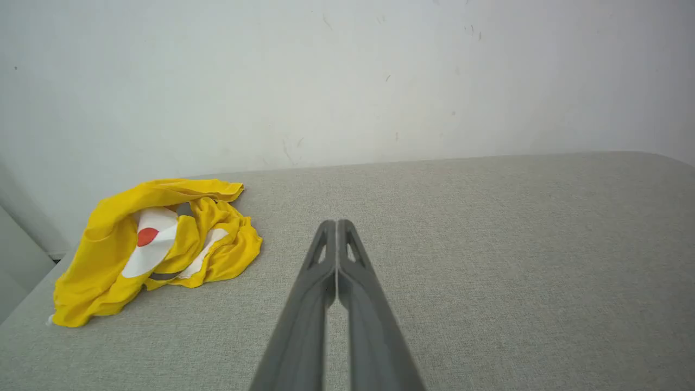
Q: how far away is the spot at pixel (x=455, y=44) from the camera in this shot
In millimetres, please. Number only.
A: 518
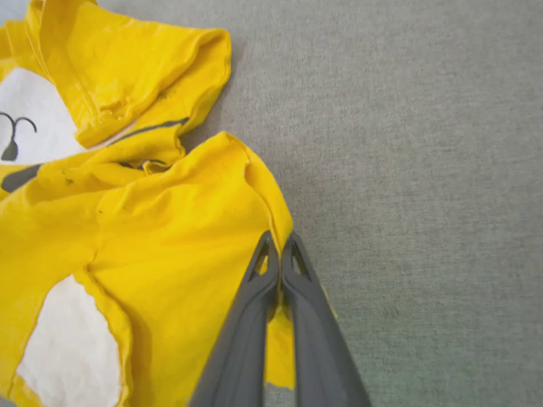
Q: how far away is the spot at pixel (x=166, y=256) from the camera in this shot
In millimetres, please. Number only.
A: 140
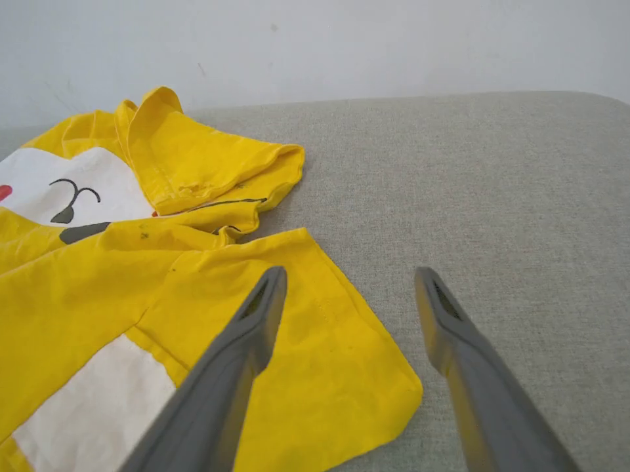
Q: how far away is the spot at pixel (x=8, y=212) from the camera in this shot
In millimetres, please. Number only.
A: 258
